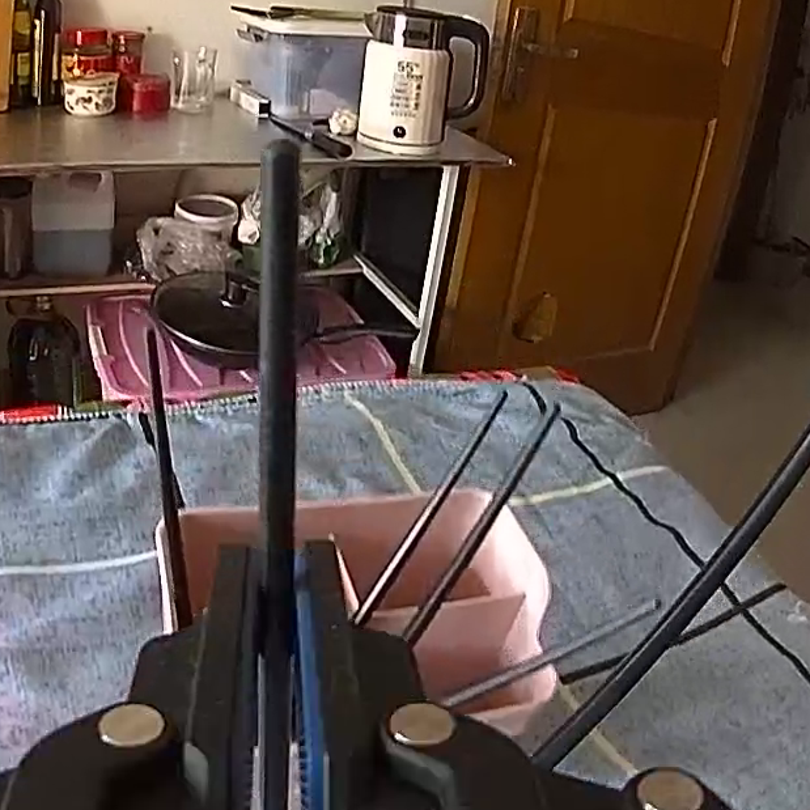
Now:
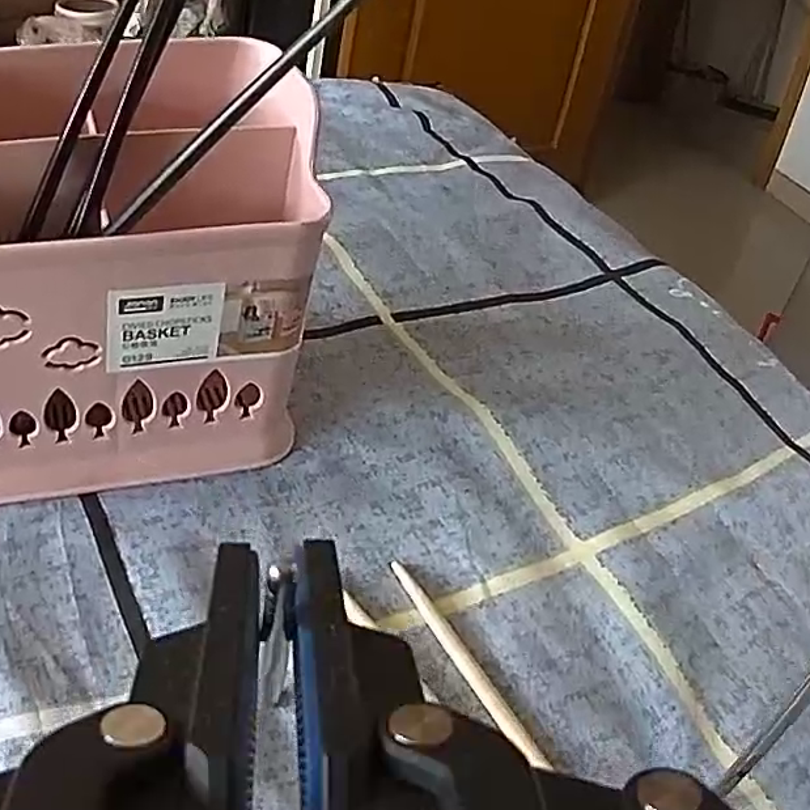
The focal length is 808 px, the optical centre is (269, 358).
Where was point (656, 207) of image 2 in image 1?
[749, 399]
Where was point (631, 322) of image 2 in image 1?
[755, 659]
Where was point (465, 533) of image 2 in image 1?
out of view
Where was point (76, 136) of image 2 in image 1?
hidden
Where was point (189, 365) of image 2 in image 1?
hidden
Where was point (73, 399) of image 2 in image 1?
out of view
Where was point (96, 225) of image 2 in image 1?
hidden
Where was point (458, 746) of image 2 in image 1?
on the gripper
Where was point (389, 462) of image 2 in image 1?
out of view
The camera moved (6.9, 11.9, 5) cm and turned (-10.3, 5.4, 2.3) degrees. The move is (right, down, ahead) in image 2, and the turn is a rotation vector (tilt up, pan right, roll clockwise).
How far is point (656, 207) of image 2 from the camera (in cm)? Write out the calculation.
Match in image 1: (749, 399)
Lens distortion: too large to triangulate
Depth by eye ~ 225.0 cm
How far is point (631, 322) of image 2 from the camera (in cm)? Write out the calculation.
Match in image 1: (755, 659)
Lens distortion: too large to triangulate
Depth by eye ~ 42.4 cm
